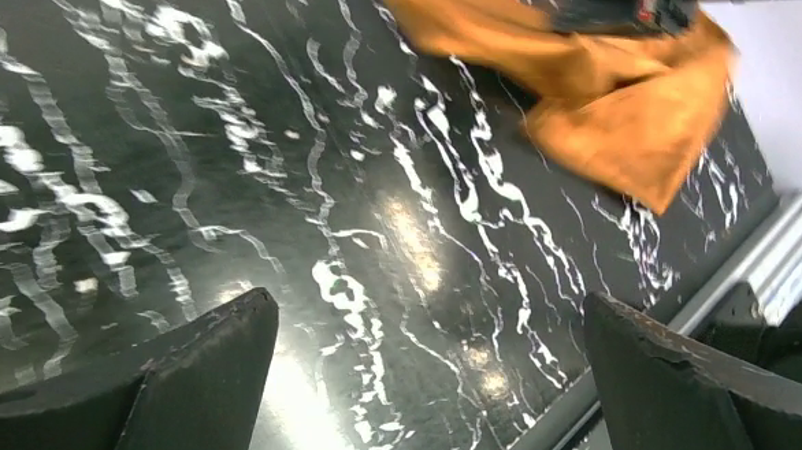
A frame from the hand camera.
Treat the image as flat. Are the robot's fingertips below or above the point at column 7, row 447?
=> above
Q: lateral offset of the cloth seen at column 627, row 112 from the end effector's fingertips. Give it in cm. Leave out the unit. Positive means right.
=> 15.6
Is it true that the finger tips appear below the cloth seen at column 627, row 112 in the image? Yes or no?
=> yes
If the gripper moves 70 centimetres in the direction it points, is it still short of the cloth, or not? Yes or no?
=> no
